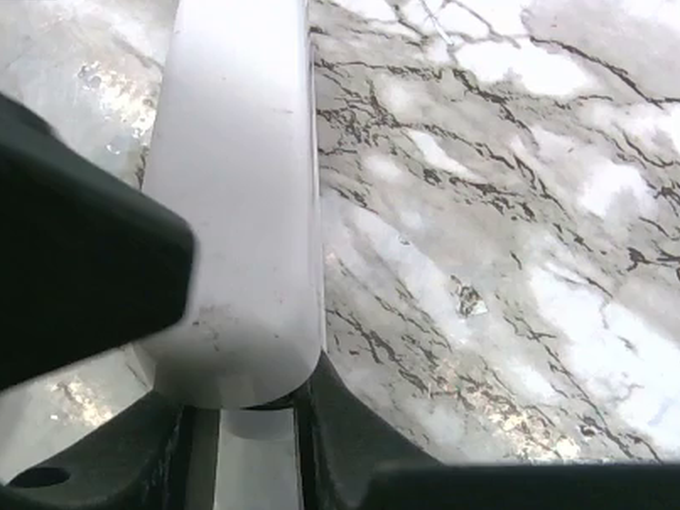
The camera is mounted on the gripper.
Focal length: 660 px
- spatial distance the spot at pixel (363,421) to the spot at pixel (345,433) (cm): 0.6
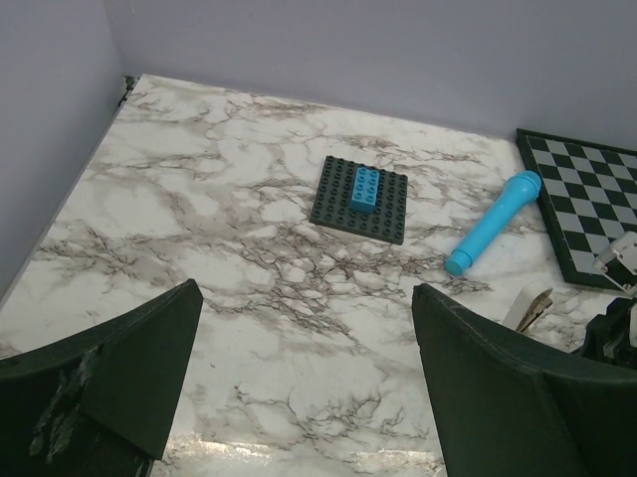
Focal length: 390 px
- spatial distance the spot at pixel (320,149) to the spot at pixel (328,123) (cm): 6.9
